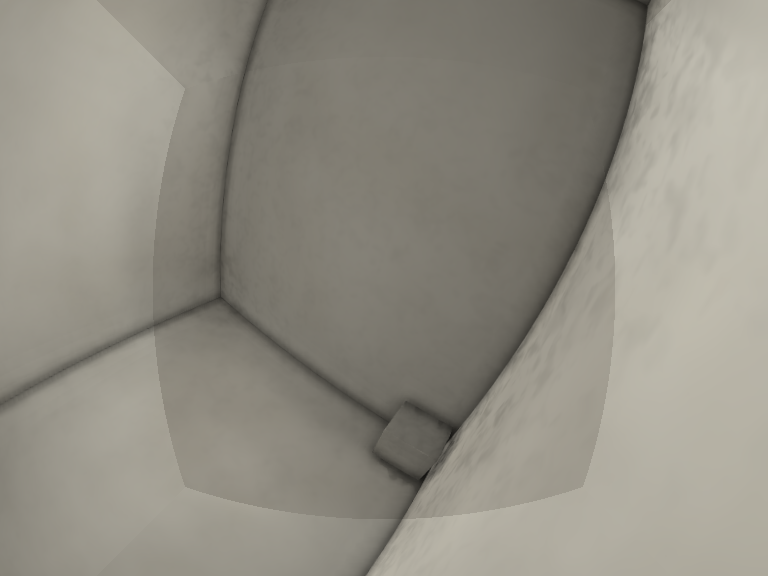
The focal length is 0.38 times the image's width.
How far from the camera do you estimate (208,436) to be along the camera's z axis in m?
0.431

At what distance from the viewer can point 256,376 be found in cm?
59.5

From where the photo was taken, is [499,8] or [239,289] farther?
[239,289]

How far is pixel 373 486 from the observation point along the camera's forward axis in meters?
0.455

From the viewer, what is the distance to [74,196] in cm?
30.0

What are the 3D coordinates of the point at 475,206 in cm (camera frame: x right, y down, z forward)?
(12.5, -11.1, 37.9)

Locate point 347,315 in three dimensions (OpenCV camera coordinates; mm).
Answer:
(-69, 52, 552)

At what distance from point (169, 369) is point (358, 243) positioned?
1.648ft

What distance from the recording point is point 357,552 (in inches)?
13.22

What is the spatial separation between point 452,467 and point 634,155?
437 mm

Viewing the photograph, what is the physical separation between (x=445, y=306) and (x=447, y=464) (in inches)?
9.97

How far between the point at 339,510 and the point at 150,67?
863mm

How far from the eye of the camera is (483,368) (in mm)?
449

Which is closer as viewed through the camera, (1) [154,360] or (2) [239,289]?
(1) [154,360]

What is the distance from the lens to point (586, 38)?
8.57 inches

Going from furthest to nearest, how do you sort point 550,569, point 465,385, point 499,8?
1. point 465,385
2. point 499,8
3. point 550,569

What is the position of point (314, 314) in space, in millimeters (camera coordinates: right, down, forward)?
(-144, 55, 596)

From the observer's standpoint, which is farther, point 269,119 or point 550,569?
point 269,119

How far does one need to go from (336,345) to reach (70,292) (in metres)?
0.599

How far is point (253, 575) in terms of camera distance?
25.2 centimetres

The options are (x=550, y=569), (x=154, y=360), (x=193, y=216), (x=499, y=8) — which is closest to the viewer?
(x=550, y=569)

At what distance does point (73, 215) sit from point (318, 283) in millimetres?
526

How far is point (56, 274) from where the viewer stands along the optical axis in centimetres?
31.1
